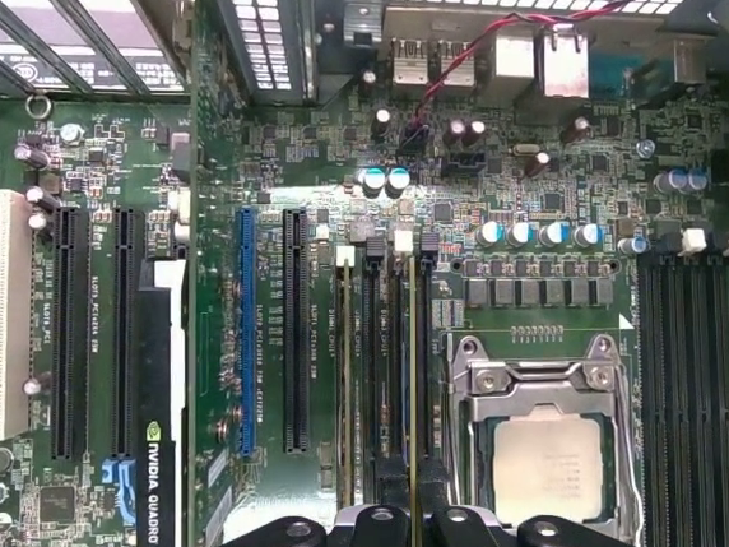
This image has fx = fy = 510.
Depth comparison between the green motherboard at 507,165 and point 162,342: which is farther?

the green motherboard at 507,165

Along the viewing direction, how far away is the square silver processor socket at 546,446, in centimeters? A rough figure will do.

about 19 cm

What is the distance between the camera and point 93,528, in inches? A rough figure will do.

about 7 in

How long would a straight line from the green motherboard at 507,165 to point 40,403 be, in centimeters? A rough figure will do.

about 20 cm

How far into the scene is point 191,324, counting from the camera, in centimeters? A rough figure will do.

about 12 cm

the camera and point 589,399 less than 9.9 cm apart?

no

